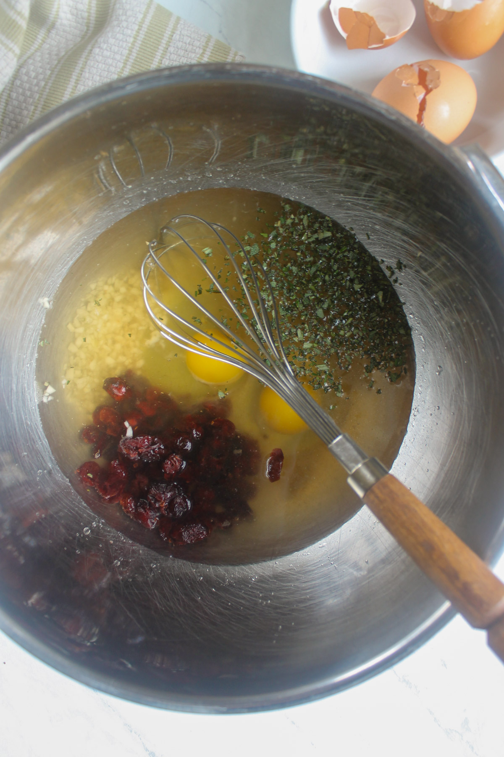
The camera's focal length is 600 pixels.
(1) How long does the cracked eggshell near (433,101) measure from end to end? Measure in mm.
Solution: approximately 54 millimetres
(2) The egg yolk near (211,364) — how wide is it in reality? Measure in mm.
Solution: approximately 35 millimetres
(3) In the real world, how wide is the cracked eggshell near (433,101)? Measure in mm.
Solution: approximately 38 millimetres
